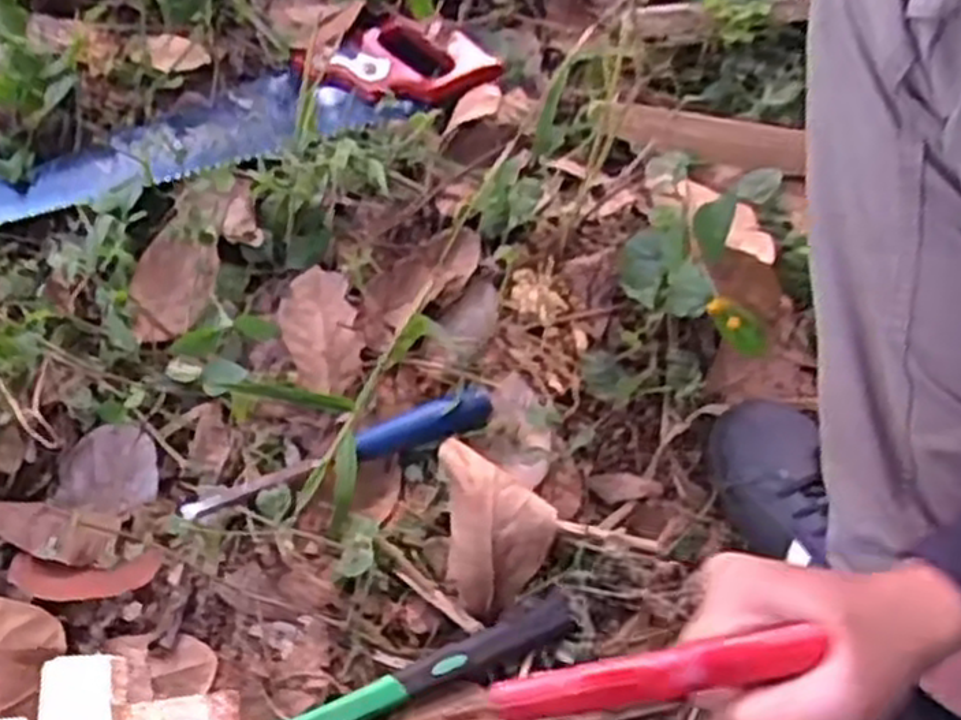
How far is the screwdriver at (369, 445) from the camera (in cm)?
70.3
